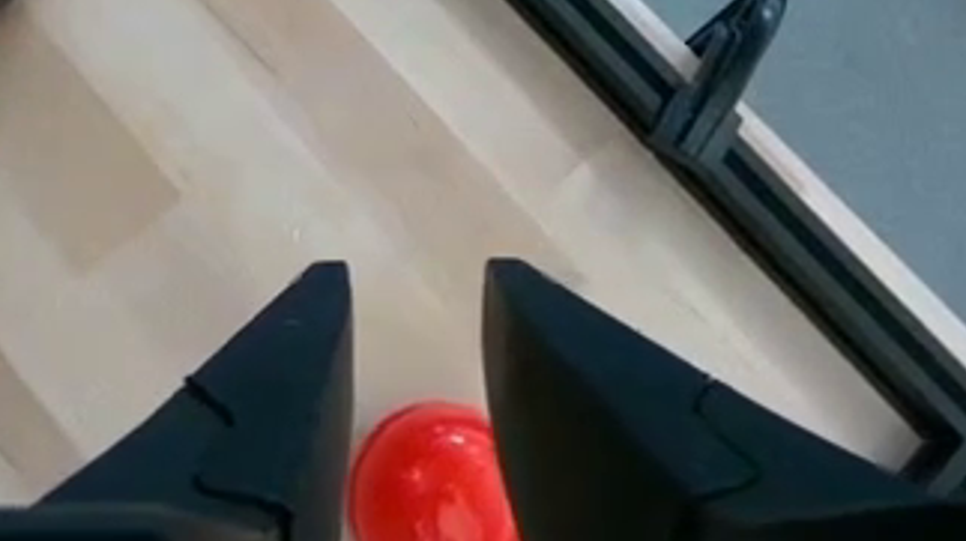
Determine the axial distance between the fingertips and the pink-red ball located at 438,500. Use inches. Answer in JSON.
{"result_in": 4.8}

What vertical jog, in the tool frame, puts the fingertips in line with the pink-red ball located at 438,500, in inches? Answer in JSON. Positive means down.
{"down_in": 5.2}

